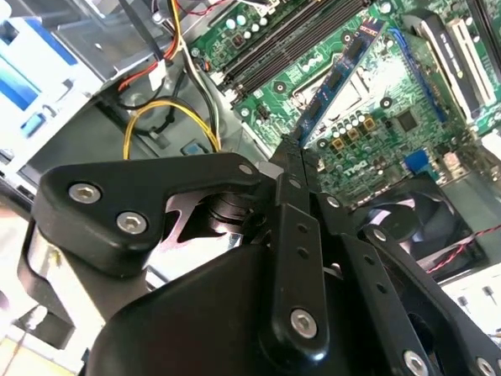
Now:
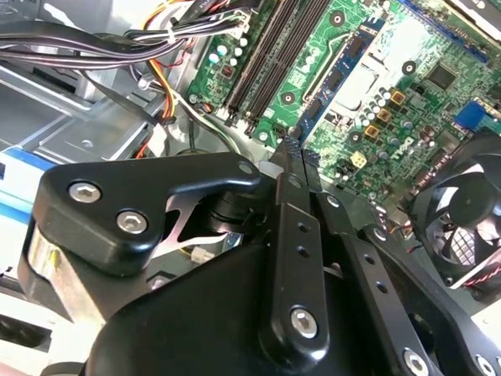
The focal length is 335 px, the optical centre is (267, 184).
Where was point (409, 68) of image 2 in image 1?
[386, 103]
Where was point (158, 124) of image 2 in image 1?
[162, 60]
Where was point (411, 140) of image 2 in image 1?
[365, 164]
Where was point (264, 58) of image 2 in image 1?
[274, 44]
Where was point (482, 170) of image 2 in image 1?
[413, 204]
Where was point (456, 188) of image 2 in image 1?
[389, 213]
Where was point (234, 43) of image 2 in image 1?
[253, 18]
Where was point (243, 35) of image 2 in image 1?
[266, 15]
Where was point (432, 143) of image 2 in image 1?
[381, 172]
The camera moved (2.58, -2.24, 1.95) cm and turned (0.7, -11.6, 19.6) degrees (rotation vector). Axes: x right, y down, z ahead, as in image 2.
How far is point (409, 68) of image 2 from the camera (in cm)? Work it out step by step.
Same point in image 1: (386, 103)
Lens distortion: small
Without the rotation = (386, 103) rotated by (-0.7, 11.6, -19.6) degrees = (429, 50)
Parallax in x = 429 - 409 = 20 px
Pixels from centre = 429 - 267 = 162 px
Depth = (focal length * move right - pixels from centre * move ahead) / parallax = (335 * 2.58 - 162 * 1.95) / 20 = (864.3 - 315.9) / 20 = 548.4 / 20 = 27.4 cm
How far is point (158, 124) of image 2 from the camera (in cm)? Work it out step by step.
Same point in image 1: (162, 60)
Lens distortion: small
Without the rotation = (162, 60) rotated by (-0.7, 11.6, -19.6) degrees = (200, 100)
Parallax in x = 200 - 158 = 42 px
Pixels from centre = 200 - 267 = -67 px
Depth = (focal length * move right - pixels from centre * move ahead) / parallax = (335 * 2.58 - (-67) * 1.95) / 42 = (864.3 - (-130.65)) / 42 = 994.95 / 42 = 23.7 cm
